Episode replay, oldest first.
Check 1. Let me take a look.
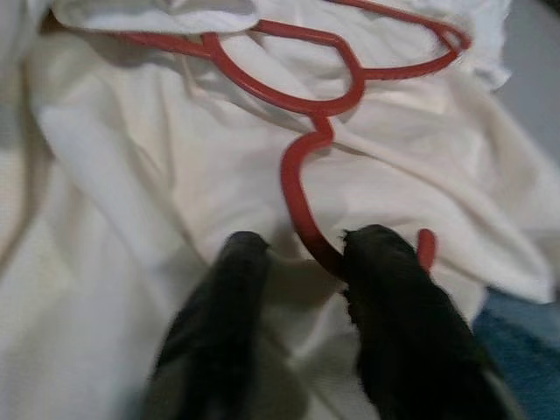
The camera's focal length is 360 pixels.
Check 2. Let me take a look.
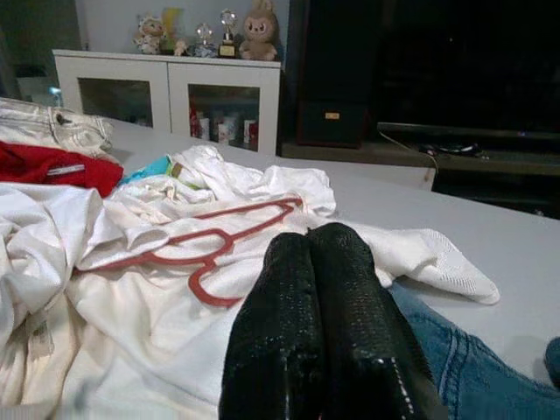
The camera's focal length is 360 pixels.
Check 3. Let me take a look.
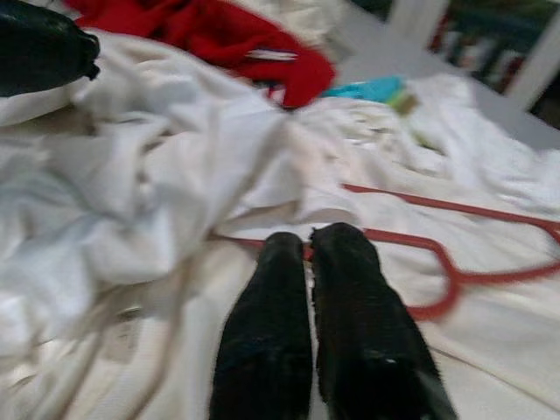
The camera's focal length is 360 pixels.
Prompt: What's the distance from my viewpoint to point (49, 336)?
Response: It's about 0.143 m away.

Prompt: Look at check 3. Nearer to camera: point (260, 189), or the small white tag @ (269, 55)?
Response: Should be point (260, 189).

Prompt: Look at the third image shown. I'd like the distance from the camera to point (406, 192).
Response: 0.277 m from the camera.

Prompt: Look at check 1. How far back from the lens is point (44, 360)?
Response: 0.089 m or so.

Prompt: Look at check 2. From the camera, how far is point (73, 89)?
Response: 1.255 m.

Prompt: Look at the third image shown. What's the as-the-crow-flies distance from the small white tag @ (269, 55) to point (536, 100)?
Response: That's roughly 0.934 m.

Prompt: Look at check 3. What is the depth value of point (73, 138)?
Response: 0.206 m, roughly.

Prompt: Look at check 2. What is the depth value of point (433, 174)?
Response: Roughly 1.380 m from the viewpoint.

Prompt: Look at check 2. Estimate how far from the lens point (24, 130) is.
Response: It's about 0.537 m away.

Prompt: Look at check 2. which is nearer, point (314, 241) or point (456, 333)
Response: I'd say point (314, 241).

